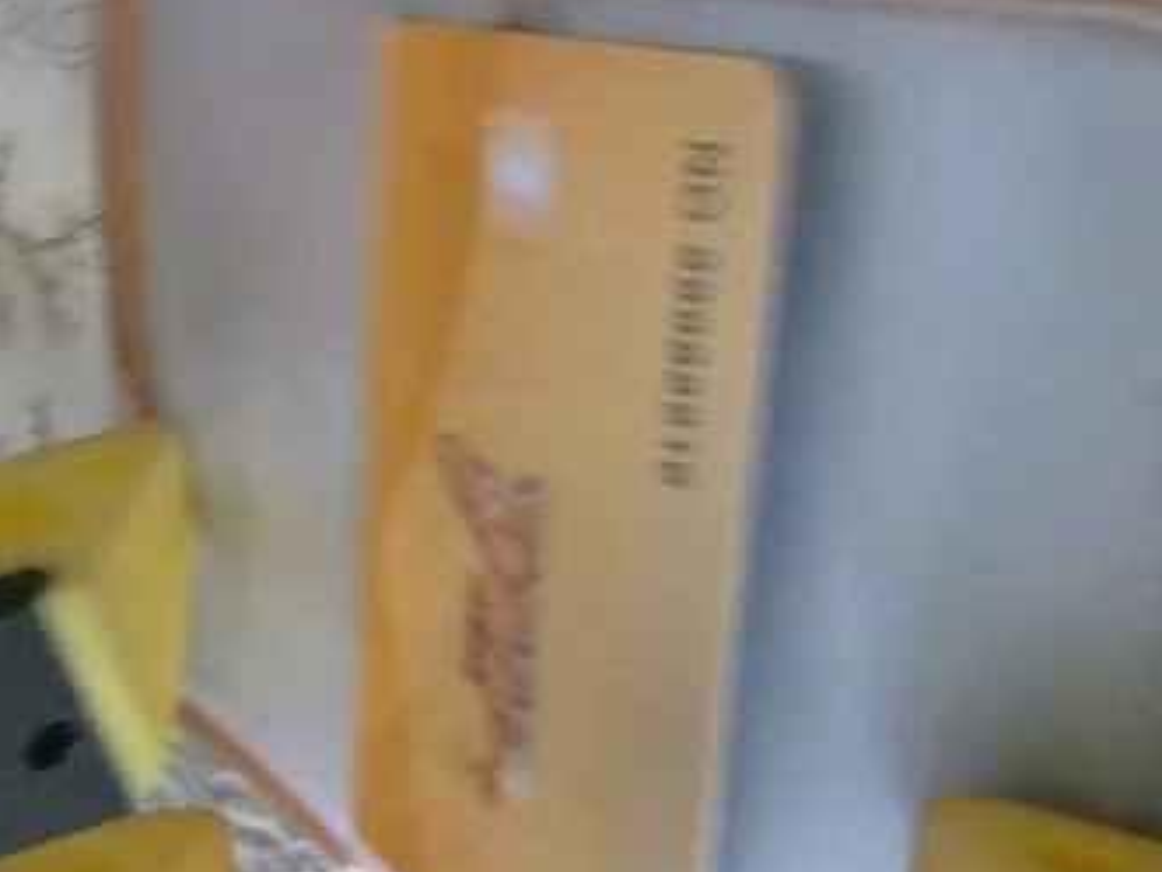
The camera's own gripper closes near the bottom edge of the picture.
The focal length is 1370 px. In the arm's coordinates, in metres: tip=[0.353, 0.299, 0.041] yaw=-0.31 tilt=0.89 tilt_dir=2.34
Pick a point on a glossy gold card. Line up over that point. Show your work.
Glossy gold card: pixel (586, 190)
Spot straight below the gripper: (754, 793)
Offset right in the image ≈ -0.012 m
Offset up in the image ≈ 0.047 m
Image right, in the arm's axes = (cos(yaw), sin(yaw)) = (cos(-0.31), sin(-0.31)) = (0.952, -0.305)
Image up, in the arm's axes = (-sin(yaw), cos(yaw)) = (0.305, 0.952)
Move = offset right · image right + offset up · image up = -0.012 · (0.952, -0.305) + 0.047 · (0.305, 0.952) = (0.003, 0.048) m
Target = tip + move = (0.353, 0.299) + (0.003, 0.048) = (0.356, 0.347) m
Length of the move = √(0.003² + 0.048²) = 0.048 m
Already lined up (within 0.02 m)? 0.048 ≥ 0.02, so no
